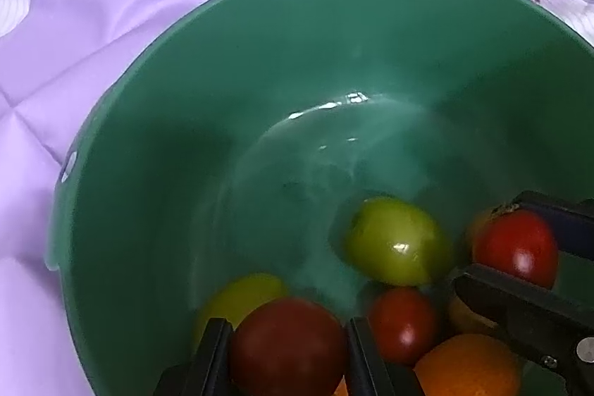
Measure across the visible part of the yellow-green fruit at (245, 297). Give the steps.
Physical span ≈ 3.7 cm
Endpoints: (193, 329), (278, 277)
Span in pixels = √((278 - 193)² + (329 - 277)²) = 100 px
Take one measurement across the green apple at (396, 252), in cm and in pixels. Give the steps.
Physical span ≈ 3.2 cm
Endpoints: (383, 284), (417, 207)
Span in pixels = √((417 - 383)² + (284 - 207)²) = 84 px
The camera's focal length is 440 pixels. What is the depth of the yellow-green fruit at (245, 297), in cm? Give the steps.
Distance from the camera = focal length · physical span / span in pixels = 440 · 3.7 / 100 = 16.3 cm
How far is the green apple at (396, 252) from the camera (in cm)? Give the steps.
Distance from the camera = focal length · physical span / span in pixels = 440 · 3.2 / 84 = 16.8 cm
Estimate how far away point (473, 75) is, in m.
0.18
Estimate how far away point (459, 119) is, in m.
0.19
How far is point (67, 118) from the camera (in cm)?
21.4
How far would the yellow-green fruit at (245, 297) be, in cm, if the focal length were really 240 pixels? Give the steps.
Distance from the camera = focal length · physical span / span in pixels = 240 · 3.7 / 100 = 8.9 cm
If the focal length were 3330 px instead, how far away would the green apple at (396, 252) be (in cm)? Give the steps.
Distance from the camera = focal length · physical span / span in pixels = 3330 · 3.2 / 84 = 126.9 cm
